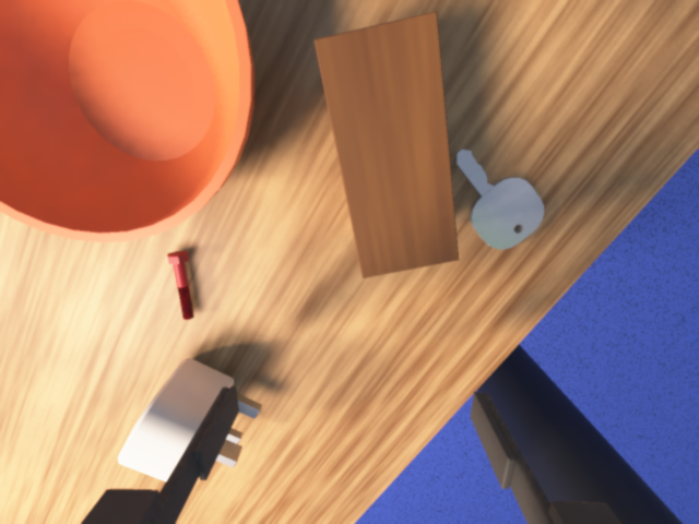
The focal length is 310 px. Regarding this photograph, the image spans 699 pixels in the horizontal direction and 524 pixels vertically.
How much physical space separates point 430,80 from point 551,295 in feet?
0.40

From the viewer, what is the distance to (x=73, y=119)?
115 mm

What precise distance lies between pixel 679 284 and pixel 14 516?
143.3 centimetres

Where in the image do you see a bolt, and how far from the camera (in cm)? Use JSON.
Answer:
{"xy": [181, 282], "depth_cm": 13.8}

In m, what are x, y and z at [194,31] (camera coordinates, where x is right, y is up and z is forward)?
(-0.053, 0.080, 0.108)

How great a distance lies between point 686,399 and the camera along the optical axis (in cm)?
109.7

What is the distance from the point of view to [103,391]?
0.17 meters

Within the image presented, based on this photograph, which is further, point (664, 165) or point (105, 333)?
point (105, 333)

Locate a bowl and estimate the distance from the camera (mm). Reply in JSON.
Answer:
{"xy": [120, 111], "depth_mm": 117}

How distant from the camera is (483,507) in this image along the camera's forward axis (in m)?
1.27

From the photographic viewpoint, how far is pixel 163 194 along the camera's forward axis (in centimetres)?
11.5

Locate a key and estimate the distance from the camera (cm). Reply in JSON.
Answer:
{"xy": [500, 205], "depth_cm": 13.2}

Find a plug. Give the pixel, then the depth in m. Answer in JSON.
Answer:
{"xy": [181, 420], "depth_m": 0.126}

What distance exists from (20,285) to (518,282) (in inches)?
9.16

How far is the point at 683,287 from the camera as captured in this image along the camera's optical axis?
0.95m

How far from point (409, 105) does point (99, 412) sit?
214 mm

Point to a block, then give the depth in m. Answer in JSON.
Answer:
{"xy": [392, 142], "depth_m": 0.087}

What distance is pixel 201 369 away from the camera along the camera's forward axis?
149mm

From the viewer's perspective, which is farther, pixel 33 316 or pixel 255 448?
pixel 255 448

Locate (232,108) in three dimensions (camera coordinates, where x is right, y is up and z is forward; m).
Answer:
(-0.041, 0.054, 0.109)

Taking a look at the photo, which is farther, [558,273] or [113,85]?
[558,273]

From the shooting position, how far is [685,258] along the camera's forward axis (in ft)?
3.02
